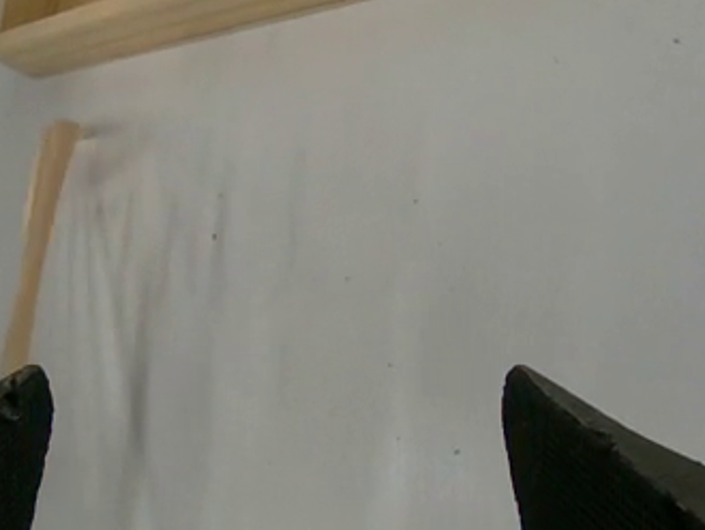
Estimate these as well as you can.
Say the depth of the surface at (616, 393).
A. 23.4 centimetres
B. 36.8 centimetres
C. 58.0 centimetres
B
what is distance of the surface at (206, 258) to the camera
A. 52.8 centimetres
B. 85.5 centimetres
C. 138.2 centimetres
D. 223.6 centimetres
A
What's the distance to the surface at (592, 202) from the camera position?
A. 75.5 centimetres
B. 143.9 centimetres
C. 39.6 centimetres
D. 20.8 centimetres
C
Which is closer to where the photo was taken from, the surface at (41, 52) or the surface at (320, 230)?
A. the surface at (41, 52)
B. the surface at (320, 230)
B
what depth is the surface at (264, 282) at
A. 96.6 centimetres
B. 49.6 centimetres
B
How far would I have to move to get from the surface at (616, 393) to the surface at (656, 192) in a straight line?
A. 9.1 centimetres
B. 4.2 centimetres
A
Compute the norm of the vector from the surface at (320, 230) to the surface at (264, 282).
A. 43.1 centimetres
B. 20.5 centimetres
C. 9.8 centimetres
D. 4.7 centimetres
D
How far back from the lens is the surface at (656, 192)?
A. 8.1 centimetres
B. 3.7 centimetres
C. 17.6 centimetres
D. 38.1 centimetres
D
